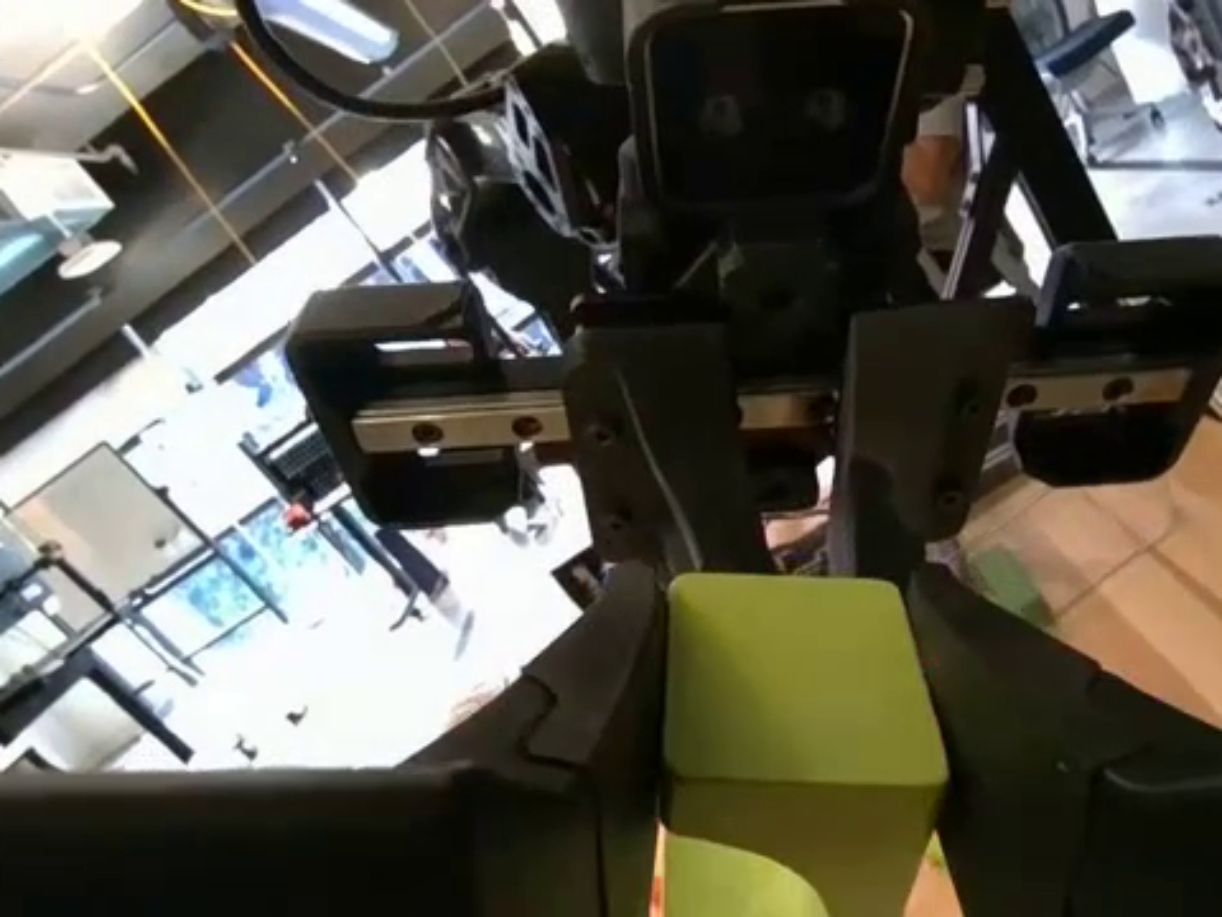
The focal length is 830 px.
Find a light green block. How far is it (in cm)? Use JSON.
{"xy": [800, 739], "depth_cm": 8.6}
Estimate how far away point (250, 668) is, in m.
4.228
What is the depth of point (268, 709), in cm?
415.4
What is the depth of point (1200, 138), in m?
3.097
